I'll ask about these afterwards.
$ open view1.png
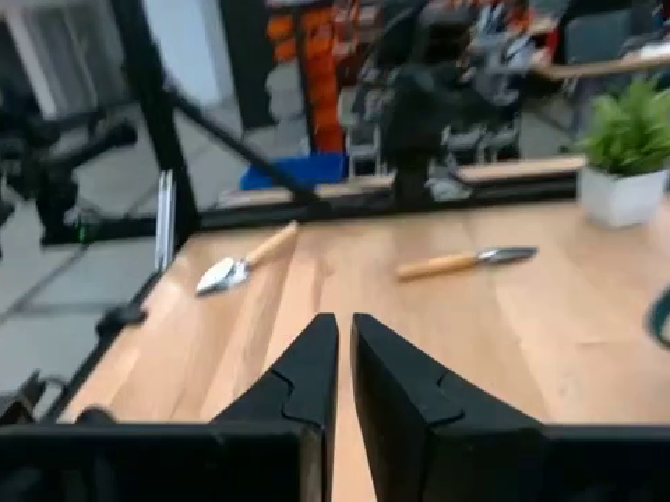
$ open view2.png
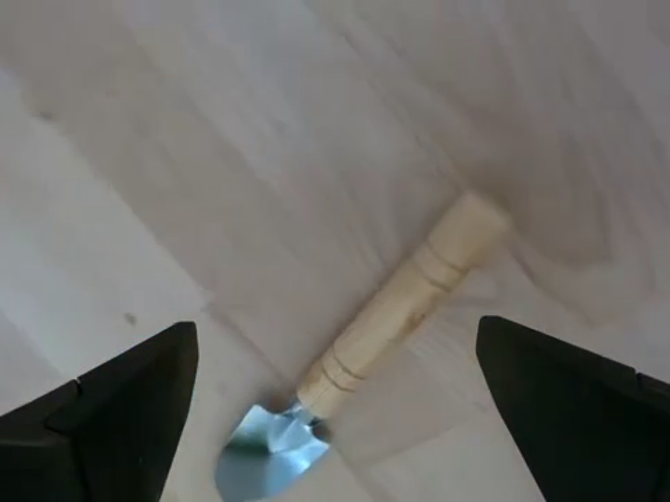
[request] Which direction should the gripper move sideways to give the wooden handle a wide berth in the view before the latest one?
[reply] left
